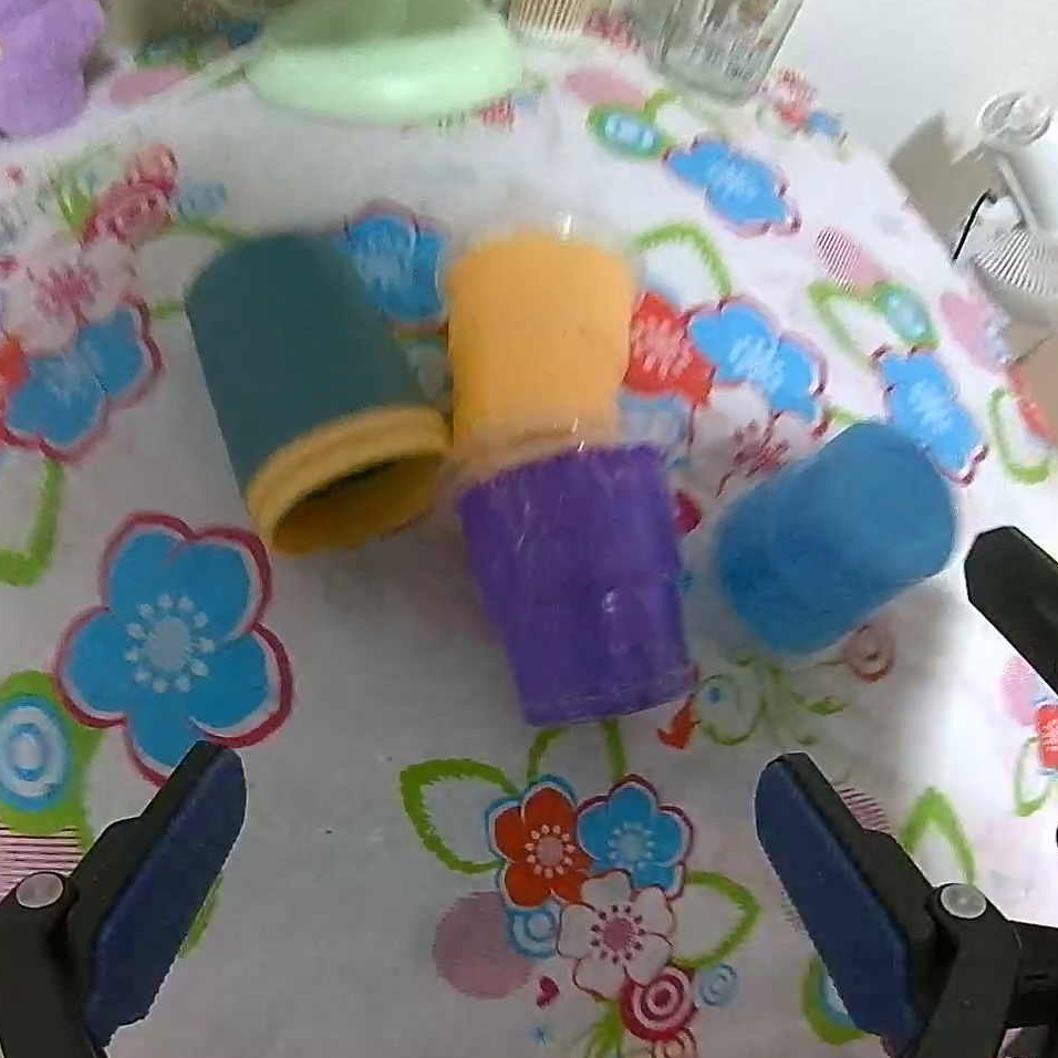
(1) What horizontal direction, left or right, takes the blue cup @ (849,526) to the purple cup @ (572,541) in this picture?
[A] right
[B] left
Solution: B
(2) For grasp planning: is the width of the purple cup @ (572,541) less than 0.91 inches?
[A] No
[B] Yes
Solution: A
